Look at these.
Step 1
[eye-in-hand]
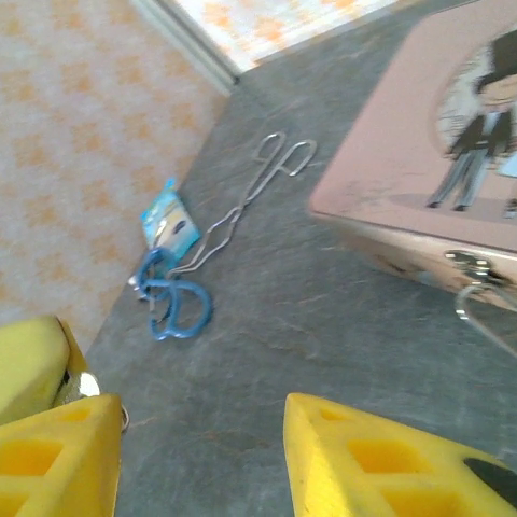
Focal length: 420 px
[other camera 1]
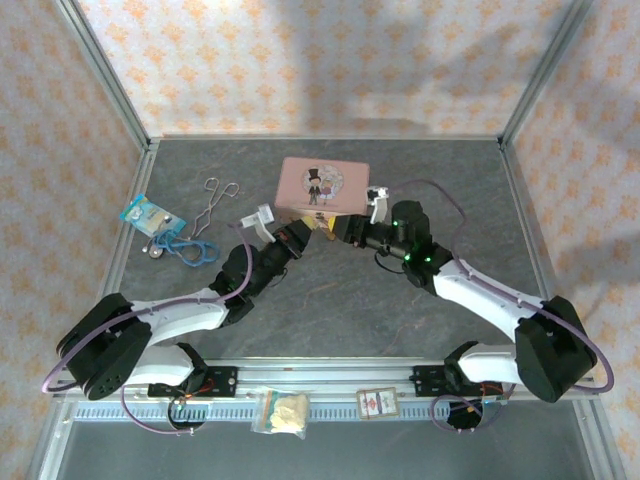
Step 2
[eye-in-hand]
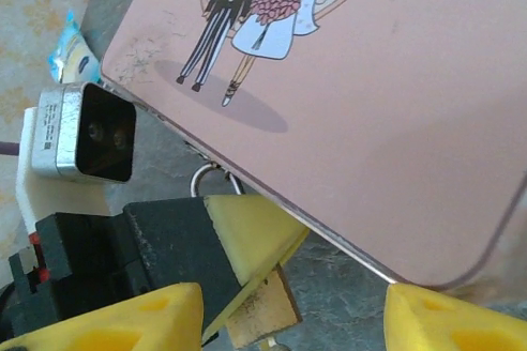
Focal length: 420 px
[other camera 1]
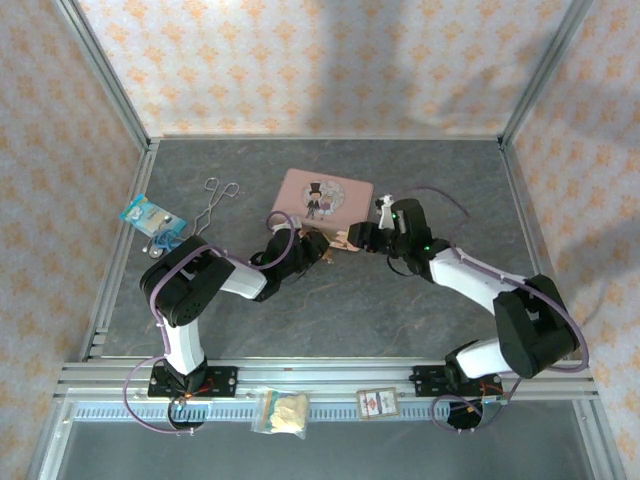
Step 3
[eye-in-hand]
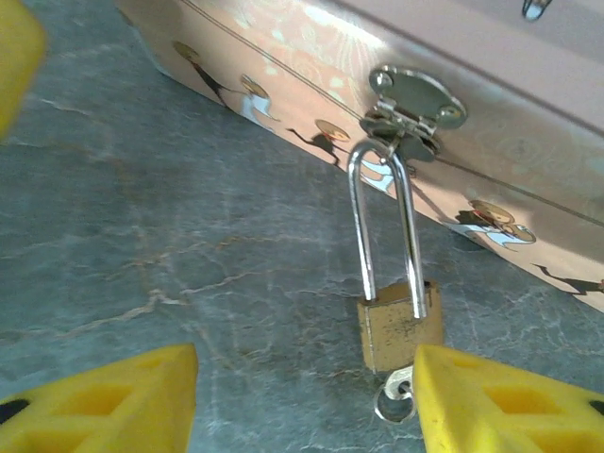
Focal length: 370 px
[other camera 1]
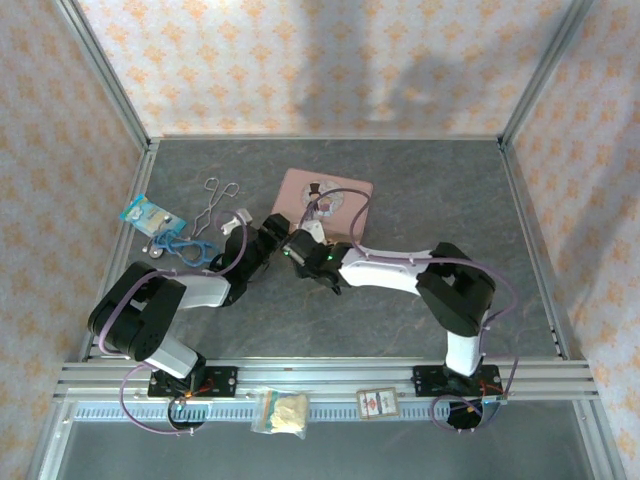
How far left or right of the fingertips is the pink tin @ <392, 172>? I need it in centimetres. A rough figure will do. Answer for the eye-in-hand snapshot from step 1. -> right 12 cm
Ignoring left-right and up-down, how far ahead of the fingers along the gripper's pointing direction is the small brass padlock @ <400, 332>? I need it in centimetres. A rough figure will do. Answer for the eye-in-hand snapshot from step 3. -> about 3 cm
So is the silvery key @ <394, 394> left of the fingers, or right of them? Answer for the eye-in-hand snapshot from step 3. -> right
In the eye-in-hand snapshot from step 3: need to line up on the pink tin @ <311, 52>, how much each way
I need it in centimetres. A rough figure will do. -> right 0 cm, up 7 cm
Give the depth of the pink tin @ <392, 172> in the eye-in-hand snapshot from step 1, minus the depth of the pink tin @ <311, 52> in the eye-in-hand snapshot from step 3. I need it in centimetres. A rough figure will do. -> 17 cm
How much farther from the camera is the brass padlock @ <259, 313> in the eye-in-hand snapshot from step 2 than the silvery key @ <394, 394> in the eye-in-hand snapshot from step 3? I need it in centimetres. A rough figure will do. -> 3 cm
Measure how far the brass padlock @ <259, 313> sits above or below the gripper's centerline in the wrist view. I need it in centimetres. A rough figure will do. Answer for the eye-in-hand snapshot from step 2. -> down 6 cm
